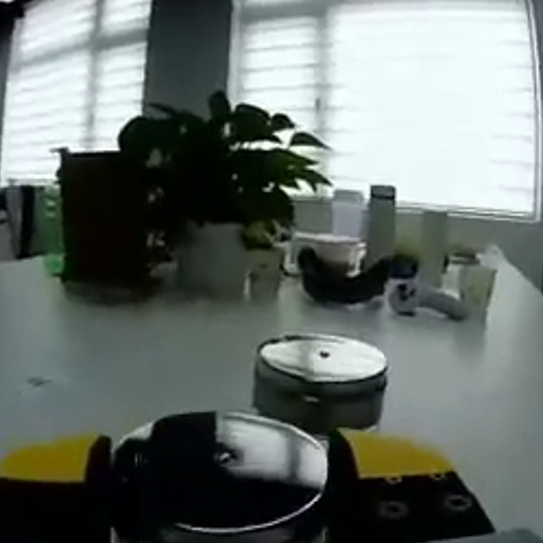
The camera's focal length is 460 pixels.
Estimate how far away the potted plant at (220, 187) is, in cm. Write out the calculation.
Actual span ≈ 32.7 cm
Opposite edges: (136, 119), (274, 230)
Span in pixels = √((274 − 136)² + (230 − 119)²) = 177 px
Distance = focal length × actual span / span in pixels = 460 × 32.7 / 177 = 85.0 cm
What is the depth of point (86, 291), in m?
0.792
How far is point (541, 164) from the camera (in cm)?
183.2
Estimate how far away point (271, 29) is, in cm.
253.4
